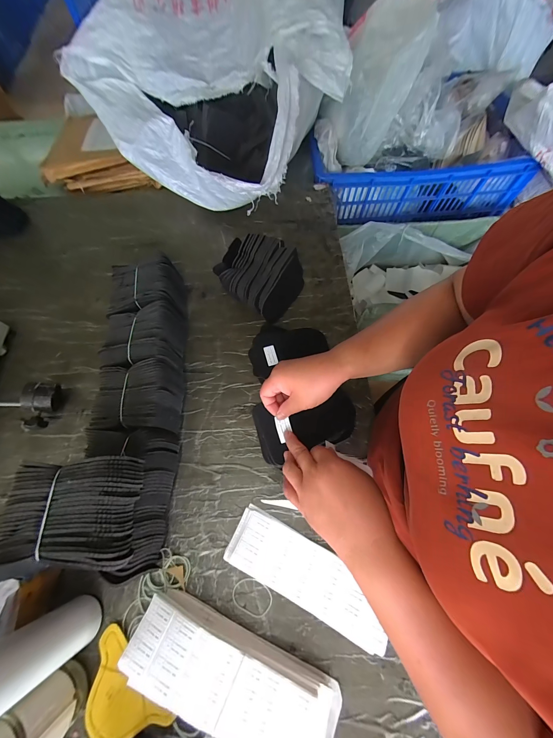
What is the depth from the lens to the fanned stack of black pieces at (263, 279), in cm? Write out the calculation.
Opposite edges: (229, 245), (298, 297)
Physical size across the line of sight ≈ 18.9 cm
Size in pixels = √((298 − 229)² + (297 − 245)²) = 86 px
Focal length ≈ 270 px
Distance from the camera = focal length × physical size / size in pixels = 270 × 18.9 / 86 = 59.3 cm
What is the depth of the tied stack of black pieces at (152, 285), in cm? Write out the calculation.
Opposite edges: (111, 290), (187, 290)
Physical size across the line of sight ≈ 16.1 cm
Size in pixels = 187 − 111 = 76 px
Distance from the camera = focal length × physical size / size in pixels = 270 × 16.1 / 76 = 57.2 cm
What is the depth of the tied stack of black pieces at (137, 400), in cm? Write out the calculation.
Opposite edges: (95, 397), (184, 396)
Physical size across the line of sight ≈ 16.4 cm
Size in pixels = √((184 − 95)² + (397 − 396)²) = 89 px
Distance from the camera = focal length × physical size / size in pixels = 270 × 16.4 / 89 = 49.8 cm
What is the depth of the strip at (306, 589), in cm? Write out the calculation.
Opposite edges: (230, 539), (388, 641)
Physical size across the line of sight ≈ 29.8 cm
Size in pixels = √((388 − 230)² + (641 − 539)²) = 188 px
Distance from the camera = focal length × physical size / size in pixels = 270 × 29.8 / 188 = 42.8 cm
